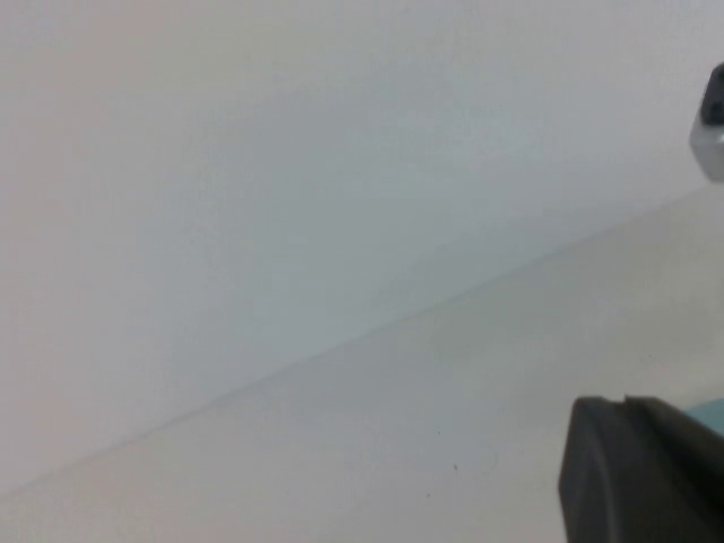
The distance from the camera to the point at <284, 316> is 0.60 m.
The estimated depth of the point at <559, 460> from the camera is 0.47 m.
From the look of it, the point at <649, 368> is 0.52 m from the camera.
The estimated depth of the point at <487, 401> from the camera is 0.53 m.
Measured point to point, the point at <559, 460> and the point at <183, 256> are 0.32 m apart.
Looking through the camera, the point at <183, 256> is about 0.55 m away.
Seen from the camera, the point at <325, 171> lies at a depth of 0.56 m.
Along the camera's viewing axis, the point at <270, 69> is 0.51 m out.
